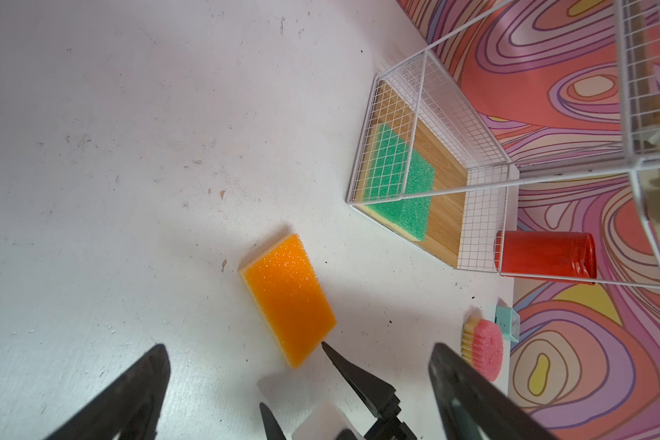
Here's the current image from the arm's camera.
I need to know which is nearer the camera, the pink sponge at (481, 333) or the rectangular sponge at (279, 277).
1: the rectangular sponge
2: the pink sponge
1
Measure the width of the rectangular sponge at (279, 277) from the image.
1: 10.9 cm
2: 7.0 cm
2
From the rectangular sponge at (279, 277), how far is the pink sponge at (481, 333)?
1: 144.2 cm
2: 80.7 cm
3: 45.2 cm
3
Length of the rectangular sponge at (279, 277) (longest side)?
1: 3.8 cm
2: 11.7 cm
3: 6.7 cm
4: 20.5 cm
2
